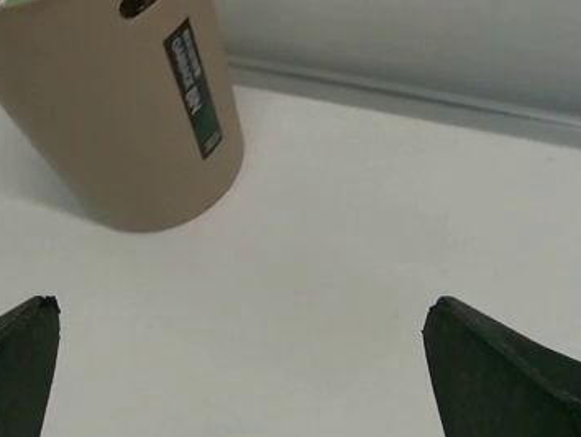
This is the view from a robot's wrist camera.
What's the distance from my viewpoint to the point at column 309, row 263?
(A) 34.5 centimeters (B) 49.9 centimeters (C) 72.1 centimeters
(B)
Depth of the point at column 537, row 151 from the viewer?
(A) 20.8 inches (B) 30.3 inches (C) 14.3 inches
(A)
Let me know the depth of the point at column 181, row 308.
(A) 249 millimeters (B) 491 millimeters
(B)
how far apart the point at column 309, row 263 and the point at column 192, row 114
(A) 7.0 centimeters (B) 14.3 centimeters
(B)
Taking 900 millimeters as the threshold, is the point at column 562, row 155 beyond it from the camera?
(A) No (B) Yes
(A)
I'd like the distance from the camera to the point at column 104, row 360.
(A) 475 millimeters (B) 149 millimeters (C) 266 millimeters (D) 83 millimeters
(A)
